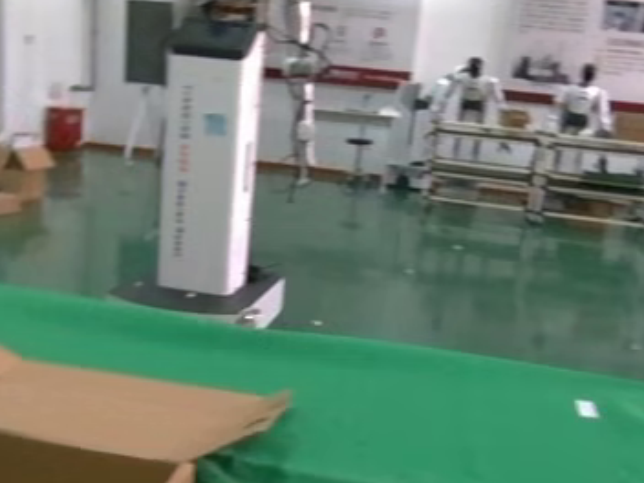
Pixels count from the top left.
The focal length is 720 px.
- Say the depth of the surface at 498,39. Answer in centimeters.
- approximately 665.1 cm
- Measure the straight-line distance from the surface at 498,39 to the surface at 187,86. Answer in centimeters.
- approximately 483.5 cm
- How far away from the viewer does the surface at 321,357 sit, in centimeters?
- approximately 74.8 cm
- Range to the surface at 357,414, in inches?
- approximately 24.7 in
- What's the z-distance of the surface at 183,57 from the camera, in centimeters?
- approximately 246.4 cm
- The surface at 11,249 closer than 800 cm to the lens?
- yep
